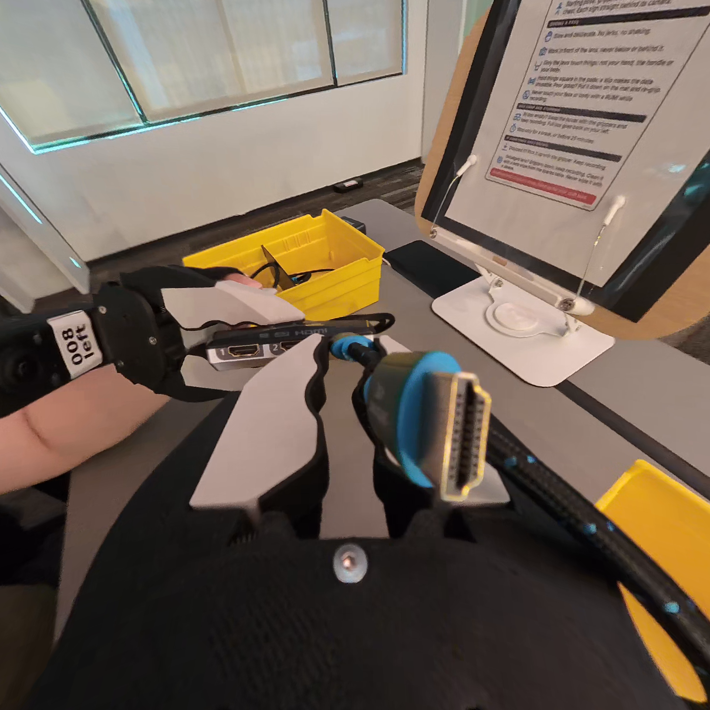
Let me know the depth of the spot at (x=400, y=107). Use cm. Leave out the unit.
287
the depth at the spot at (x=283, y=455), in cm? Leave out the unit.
7
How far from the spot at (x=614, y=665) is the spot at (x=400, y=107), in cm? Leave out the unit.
375
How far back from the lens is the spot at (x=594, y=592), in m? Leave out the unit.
0.05
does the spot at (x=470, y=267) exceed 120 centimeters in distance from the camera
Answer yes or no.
no
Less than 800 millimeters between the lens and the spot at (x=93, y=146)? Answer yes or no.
no
